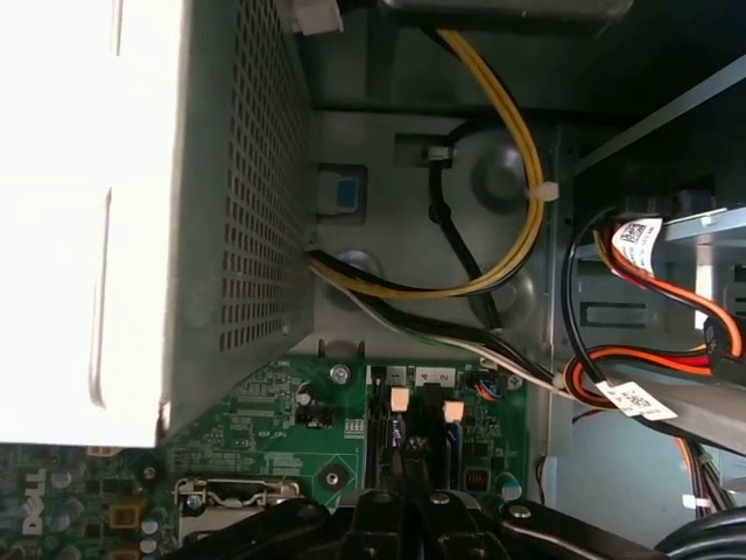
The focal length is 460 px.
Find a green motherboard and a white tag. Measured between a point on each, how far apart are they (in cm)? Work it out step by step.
Green motherboard: at (268, 408), depth ≈ 19.2 cm
White tag: at (634, 240), depth ≈ 14.0 cm
Offset across the image ≈ 13.9 cm
Depth offset = 19.2 − 14.0 = 5.2 cm
Straight-line distance = √(offset across the image² + depth offset²) = √(13.9² + 5.2²) = 14.8 cm
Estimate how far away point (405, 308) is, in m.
0.203
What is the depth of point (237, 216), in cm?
7.6
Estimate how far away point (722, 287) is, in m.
0.202
